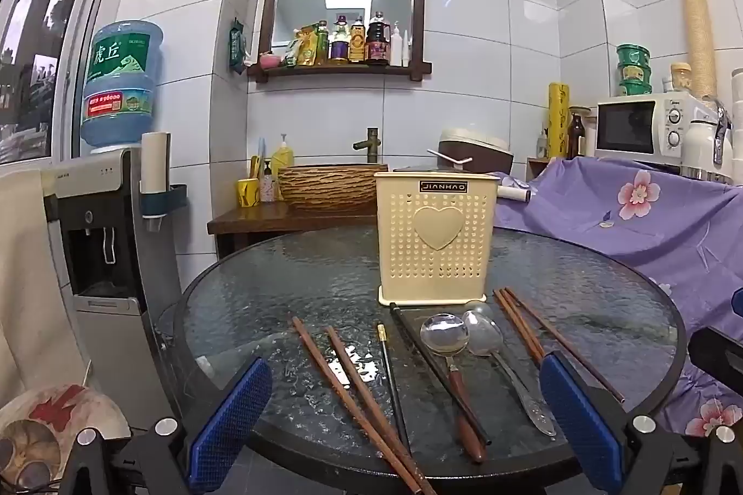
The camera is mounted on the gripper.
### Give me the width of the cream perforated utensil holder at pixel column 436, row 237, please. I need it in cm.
13.0 cm

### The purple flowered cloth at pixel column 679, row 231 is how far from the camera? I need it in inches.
24.4 in

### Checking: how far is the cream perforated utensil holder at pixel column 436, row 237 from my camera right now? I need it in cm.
37.8 cm

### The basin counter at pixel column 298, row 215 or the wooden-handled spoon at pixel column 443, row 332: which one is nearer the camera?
The wooden-handled spoon

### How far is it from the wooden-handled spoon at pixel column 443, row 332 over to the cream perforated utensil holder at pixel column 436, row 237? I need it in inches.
4.6 in

